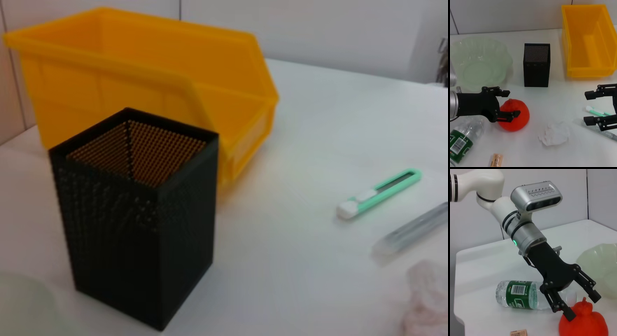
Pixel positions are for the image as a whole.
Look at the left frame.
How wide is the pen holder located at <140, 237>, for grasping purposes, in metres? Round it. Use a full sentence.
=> The pen holder located at <140, 237> is approximately 0.10 metres in width.
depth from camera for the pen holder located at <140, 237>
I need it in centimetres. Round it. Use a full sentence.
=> From where the picture was taken, the pen holder located at <140, 237> is about 23 centimetres away.
